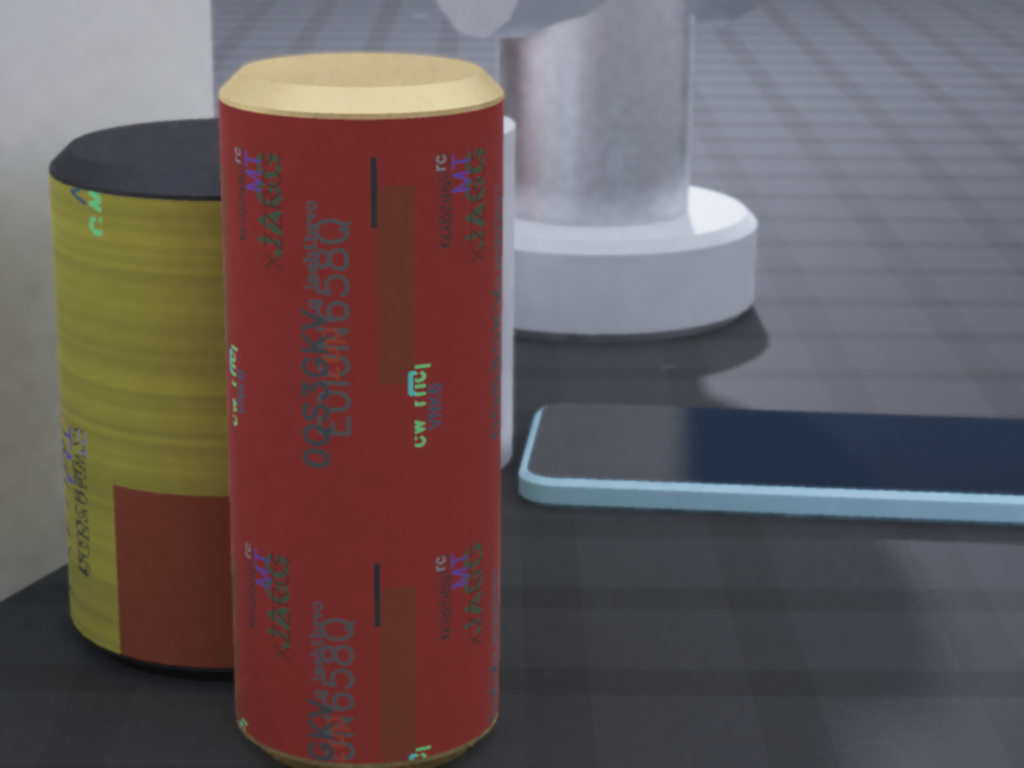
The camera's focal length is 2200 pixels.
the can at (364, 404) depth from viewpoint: 40.0cm
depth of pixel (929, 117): 119.0cm
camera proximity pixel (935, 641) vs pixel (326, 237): Pixel (326, 237)
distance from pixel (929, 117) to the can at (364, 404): 84.3cm
